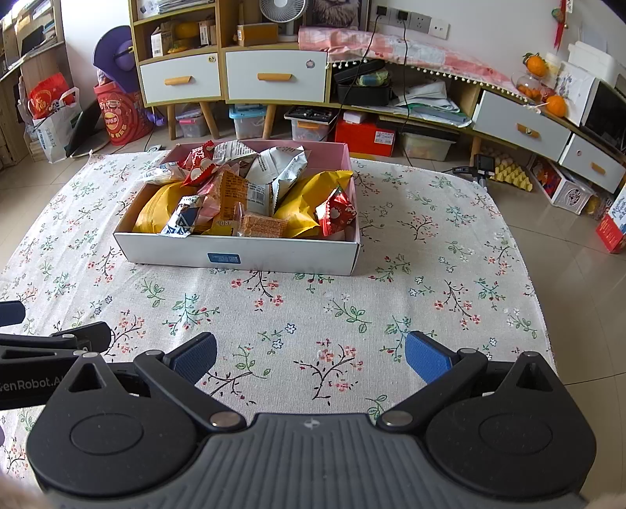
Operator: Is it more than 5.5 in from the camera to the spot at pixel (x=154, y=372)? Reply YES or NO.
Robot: NO.
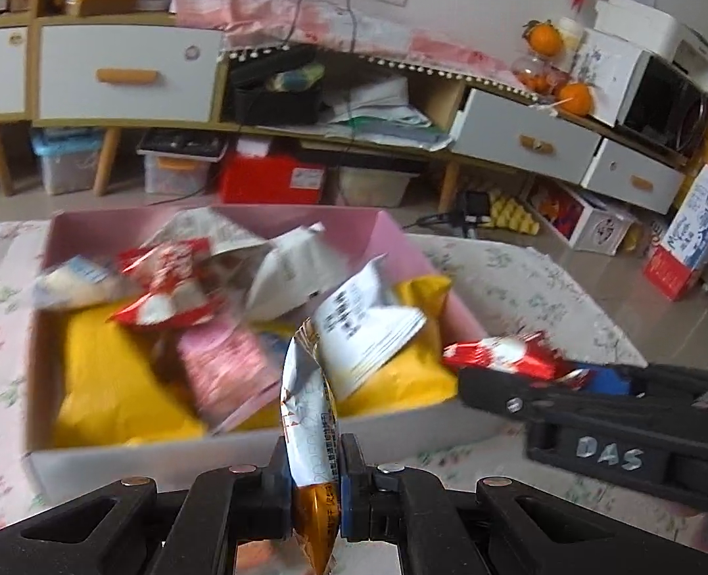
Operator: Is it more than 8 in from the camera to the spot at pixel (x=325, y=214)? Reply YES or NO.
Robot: YES.
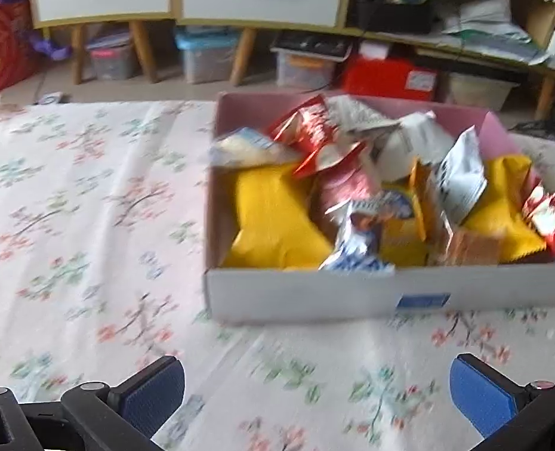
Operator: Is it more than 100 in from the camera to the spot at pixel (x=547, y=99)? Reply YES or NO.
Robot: NO.
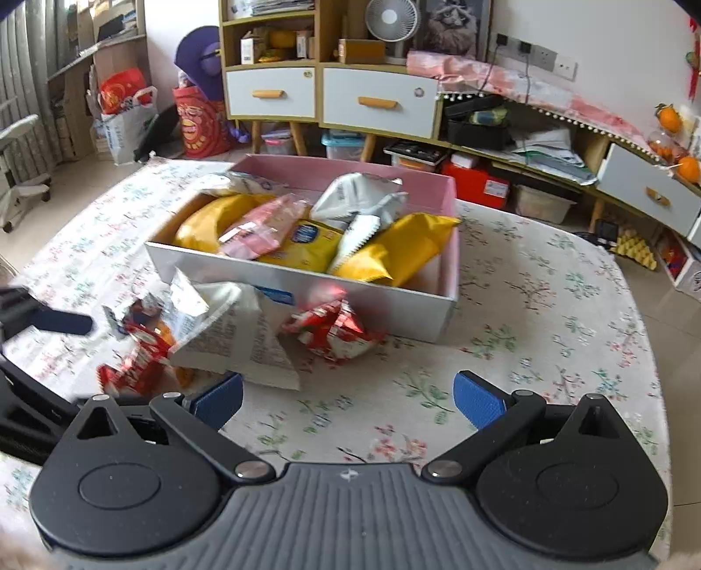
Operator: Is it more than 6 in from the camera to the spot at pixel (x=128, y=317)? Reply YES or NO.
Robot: YES.
